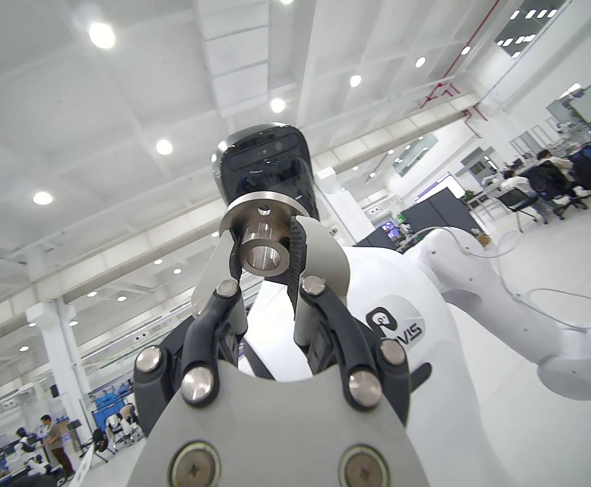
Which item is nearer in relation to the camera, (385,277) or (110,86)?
(385,277)

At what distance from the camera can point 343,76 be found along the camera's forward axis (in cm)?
395.2

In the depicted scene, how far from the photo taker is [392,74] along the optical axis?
438.6 centimetres

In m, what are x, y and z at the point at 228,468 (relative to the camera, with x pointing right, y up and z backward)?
(-0.012, -0.049, -0.043)

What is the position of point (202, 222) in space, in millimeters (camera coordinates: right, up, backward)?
(-1673, 258, -4499)

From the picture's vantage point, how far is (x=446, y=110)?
526.1 cm

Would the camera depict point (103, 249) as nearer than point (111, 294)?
Yes

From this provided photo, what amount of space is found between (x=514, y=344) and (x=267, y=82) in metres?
4.07

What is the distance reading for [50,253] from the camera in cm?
406.0

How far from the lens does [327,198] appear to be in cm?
495.0

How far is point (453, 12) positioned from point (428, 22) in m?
0.62

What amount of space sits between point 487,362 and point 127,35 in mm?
4696

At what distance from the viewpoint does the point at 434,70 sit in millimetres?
4755

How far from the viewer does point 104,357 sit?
5.31 meters

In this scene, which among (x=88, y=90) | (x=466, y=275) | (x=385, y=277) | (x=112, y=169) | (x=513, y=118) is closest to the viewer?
(x=385, y=277)

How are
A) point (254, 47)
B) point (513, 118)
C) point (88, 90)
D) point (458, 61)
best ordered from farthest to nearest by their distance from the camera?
point (458, 61)
point (513, 118)
point (254, 47)
point (88, 90)

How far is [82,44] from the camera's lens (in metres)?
2.13

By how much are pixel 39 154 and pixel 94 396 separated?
4706 millimetres

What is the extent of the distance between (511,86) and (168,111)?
21.667ft

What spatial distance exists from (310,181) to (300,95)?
13.677ft

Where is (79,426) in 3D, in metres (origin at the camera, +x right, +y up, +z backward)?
(-3.685, -3.472, -3.617)

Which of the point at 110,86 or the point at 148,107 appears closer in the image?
the point at 110,86

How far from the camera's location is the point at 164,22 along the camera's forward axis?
232.6 centimetres
